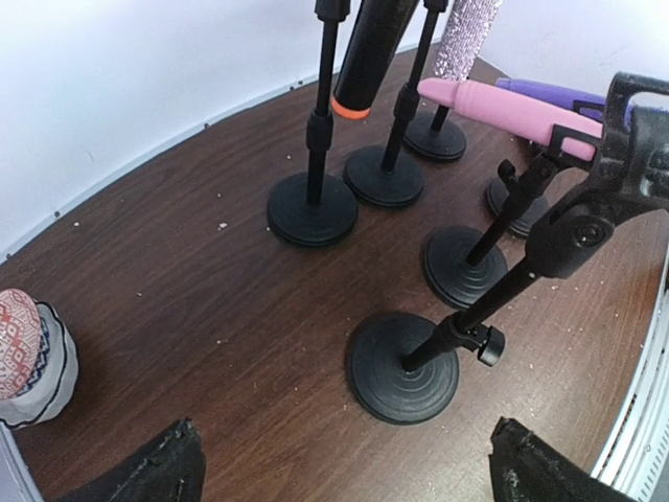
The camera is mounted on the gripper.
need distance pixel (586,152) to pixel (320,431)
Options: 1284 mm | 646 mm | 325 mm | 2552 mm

325 mm

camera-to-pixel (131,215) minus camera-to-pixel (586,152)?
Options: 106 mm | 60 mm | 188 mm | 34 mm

188 mm

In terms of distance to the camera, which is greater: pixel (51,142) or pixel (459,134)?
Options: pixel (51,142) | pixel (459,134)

pixel (459,134)

